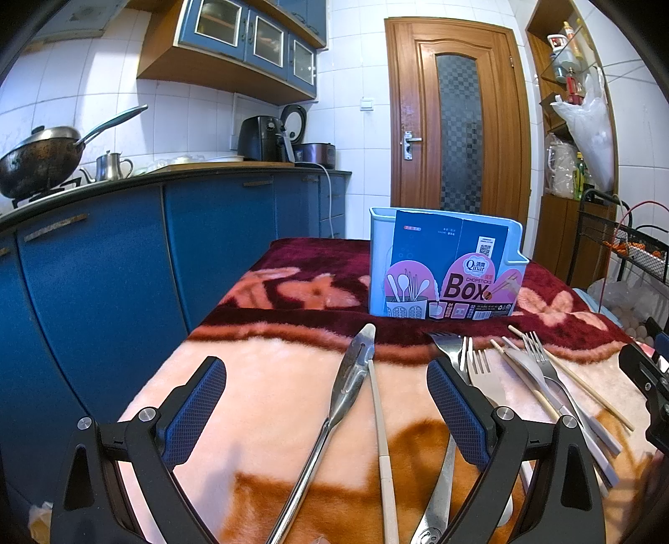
which is nearer, the pale chopstick @ [383, 440] or the metal knife @ [347, 385]
the pale chopstick
At what distance from the camera does the spot at [346, 67] appear? (Unit: centimetres)
roughly 123.0 cm
The spot at [138, 130] is it farther from camera than the spot at [114, 271]? Reply YES or NO.
YES
Report the depth value at the spot at [227, 121]. (Unit: centimetres)
roughly 114.9 cm
At what distance from the camera does the spot at [479, 319] appear? (Unit: centimetres)
roughly 25.7 cm
whether the spot at [341, 115] is farther from the viewer than the spot at [269, 496]
Reply YES or NO.
YES
